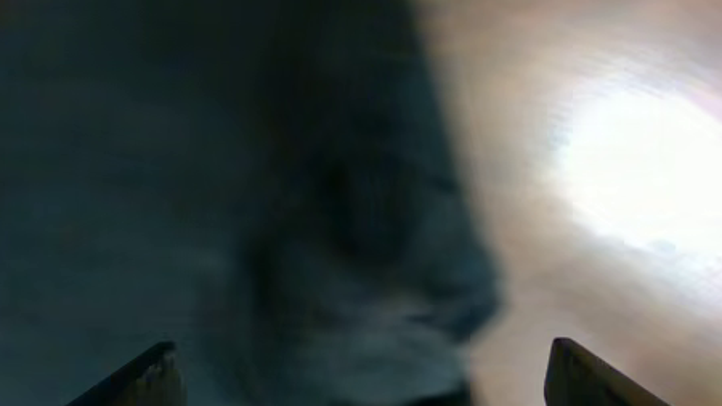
Query: Does the camera see point column 145, row 294 from a shorter distance than point column 589, row 310? Yes or no?
Result: Yes
Query: Estimate how far point column 310, row 127 lies from point column 145, row 294 in the physical scene. Use centimeters.
Result: Around 9 centimeters
Query: So how far away from us is point column 71, row 85 in this picture? Use centimeters.
Result: Around 17 centimeters
Query: How far back from the lens is point column 18, row 270? Use centimeters.
Result: Around 19 centimeters
Query: How far off is point column 310, row 127 from whoever took this picture? Use centimeters.
Result: Around 19 centimeters
Query: what depth is point column 260, row 328 at
Use centimeters.
Result: Around 21 centimeters
Query: Would point column 419, row 109 be more than 40 centimeters from the camera in this shot? Yes or no?
Result: No
